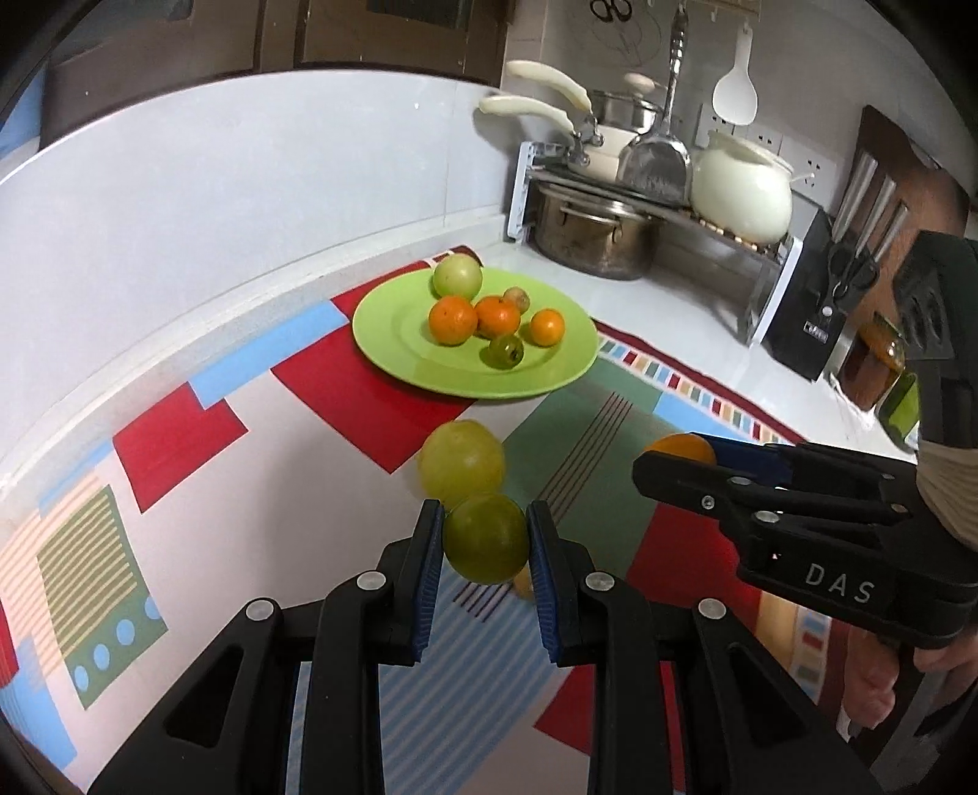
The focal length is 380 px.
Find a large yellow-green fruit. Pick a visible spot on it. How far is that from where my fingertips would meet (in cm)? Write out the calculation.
Where the fingertips would meet: pixel (484, 513), depth ≈ 13.1 cm
Large yellow-green fruit: pixel (462, 464), depth ≈ 18.4 cm
Forward = object depth − fingertip depth = 18.4 − 13.1 = 5.3 cm
Right of the fingertips ≈ -1.1 cm
Down from the fingertips ≈ -1.1 cm
Straight-line distance = √(forward² + right² + down²) = √(5.3² + (-1.1)² + (-1.1)²) = 5.5 cm
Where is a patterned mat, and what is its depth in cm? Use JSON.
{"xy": [202, 428], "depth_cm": 22.2}
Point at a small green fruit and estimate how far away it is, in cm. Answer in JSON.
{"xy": [485, 537], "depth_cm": 10.6}
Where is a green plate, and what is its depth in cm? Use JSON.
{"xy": [398, 342], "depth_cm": 30.3}
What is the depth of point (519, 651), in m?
0.155
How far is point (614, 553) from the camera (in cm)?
19.8
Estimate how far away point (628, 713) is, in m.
0.041
